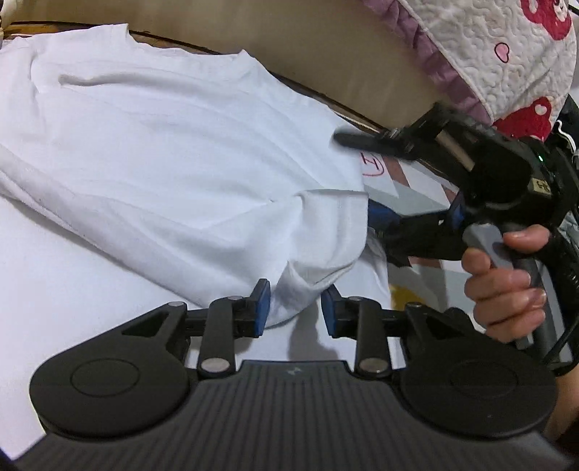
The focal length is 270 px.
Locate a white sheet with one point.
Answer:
[54,290]

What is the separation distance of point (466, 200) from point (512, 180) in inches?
1.64

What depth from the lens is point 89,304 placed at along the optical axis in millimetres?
117

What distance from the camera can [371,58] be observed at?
37.4cm

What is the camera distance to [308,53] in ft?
1.20

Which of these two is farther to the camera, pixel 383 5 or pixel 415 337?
pixel 383 5

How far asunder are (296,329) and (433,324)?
11.3 cm

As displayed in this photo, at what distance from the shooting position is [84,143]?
0.16 metres

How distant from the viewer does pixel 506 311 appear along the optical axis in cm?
13.1

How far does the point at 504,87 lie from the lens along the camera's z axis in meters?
0.35

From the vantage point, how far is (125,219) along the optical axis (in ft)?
0.48

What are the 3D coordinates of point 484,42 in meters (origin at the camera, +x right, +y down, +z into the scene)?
(0.334, -0.322, 0.292)

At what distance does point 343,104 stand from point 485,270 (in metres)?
0.40

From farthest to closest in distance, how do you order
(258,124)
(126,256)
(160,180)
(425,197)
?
(425,197) > (258,124) > (160,180) > (126,256)

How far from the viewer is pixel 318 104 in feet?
1.20

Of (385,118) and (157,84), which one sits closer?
(157,84)

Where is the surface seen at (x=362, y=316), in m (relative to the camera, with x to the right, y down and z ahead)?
(0.025, 0.032, 0.092)

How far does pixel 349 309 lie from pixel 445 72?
18.55 inches
